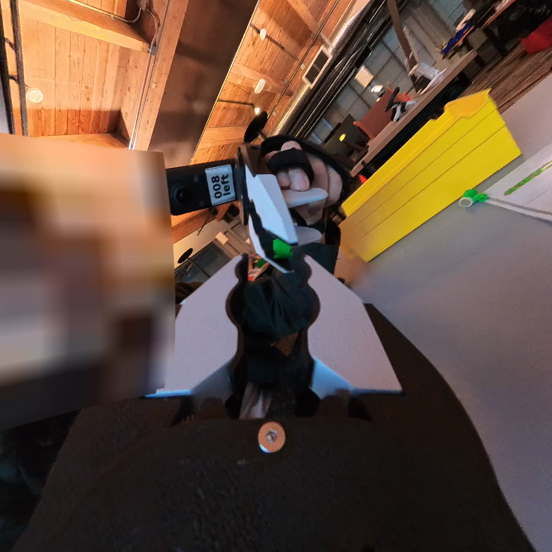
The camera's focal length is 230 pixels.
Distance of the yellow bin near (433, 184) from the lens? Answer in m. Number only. 0.370
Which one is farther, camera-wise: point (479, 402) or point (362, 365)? point (479, 402)
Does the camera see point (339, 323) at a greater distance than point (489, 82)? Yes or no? no
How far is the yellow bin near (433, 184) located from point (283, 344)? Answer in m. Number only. 0.406
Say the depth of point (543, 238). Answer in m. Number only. 0.208
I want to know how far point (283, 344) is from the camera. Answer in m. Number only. 0.513
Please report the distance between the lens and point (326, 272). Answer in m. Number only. 0.114
